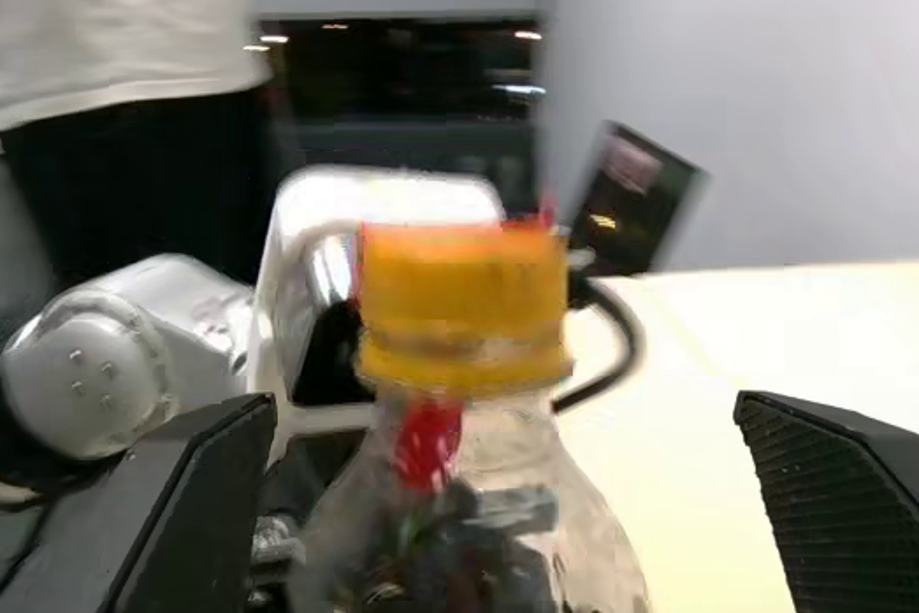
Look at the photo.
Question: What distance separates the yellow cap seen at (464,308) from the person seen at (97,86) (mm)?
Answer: They're about 935 millimetres apart.

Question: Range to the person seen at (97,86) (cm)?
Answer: Approximately 84 centimetres.

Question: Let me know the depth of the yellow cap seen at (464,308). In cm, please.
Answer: 8 centimetres, roughly.

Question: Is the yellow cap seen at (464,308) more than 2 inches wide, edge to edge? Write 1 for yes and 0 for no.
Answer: 0

